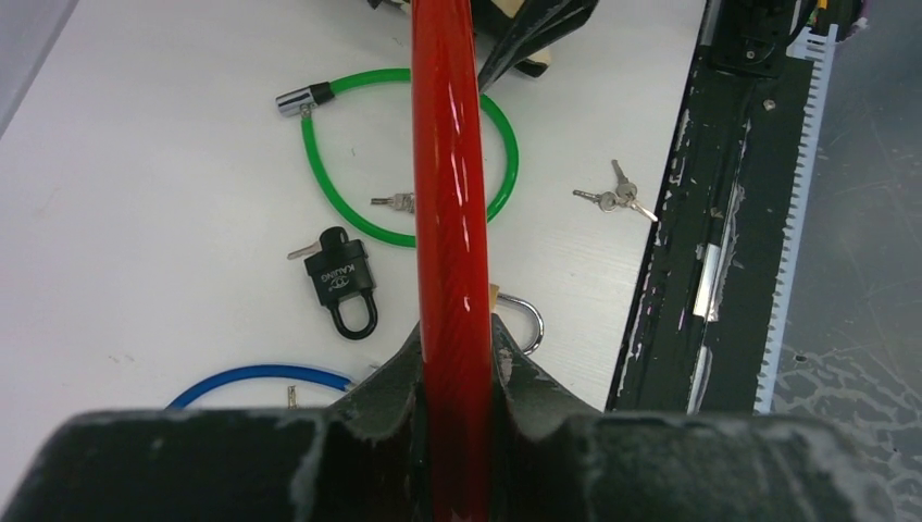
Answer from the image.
**width check, the black lock located at (x=337, y=265) vs 75 millimeters: is it wider**
No

**longest dimension the black lock located at (x=337, y=265)
Use mm.**
111

